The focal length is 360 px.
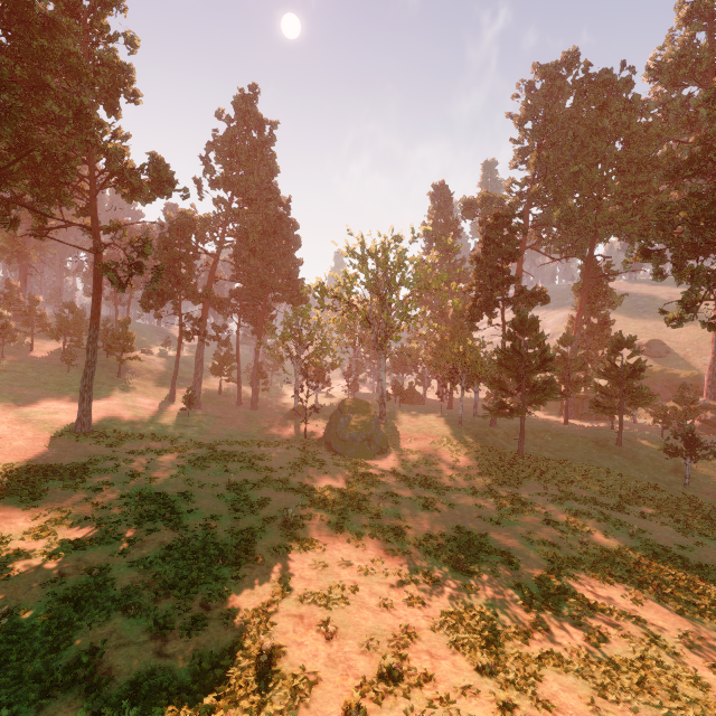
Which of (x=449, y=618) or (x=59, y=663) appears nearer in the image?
(x=59, y=663)

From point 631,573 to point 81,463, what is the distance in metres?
33.9

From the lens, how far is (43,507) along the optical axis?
18516 millimetres

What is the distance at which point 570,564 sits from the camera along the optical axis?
58.9 ft

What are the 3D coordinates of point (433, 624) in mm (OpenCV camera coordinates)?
(2737, 9672, 12977)

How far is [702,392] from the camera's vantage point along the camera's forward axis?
180ft

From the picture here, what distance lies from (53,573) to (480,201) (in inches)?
2457

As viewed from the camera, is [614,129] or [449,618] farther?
[614,129]

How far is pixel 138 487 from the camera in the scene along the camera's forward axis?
72.3 ft

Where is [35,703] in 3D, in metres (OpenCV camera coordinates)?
(-8.08, 8.64, 8.96)

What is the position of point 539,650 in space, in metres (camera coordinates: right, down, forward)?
(6.20, 9.98, 12.21)

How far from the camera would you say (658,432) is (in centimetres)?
4309

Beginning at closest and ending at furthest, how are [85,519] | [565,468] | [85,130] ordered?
[85,519] → [85,130] → [565,468]

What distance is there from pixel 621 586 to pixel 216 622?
17484 mm

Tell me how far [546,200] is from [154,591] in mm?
63165

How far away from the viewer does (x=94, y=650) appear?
34.8 ft

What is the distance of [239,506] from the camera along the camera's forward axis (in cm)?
2067

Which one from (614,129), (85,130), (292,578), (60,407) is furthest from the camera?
(614,129)

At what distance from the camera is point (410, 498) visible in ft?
82.1

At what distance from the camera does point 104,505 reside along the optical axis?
19375mm

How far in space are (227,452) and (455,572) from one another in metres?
20.8

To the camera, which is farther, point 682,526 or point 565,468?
point 565,468

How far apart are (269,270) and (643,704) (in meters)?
47.2
